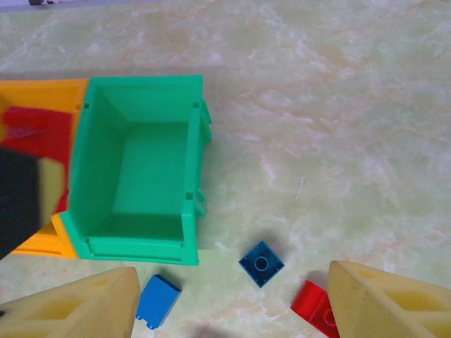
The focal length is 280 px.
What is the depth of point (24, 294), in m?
0.295
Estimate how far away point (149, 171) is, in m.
0.325
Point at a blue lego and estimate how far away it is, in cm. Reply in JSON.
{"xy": [160, 293], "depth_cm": 26.9}
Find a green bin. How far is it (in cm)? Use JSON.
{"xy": [137, 200], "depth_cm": 31.5}
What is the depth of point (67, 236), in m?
0.256
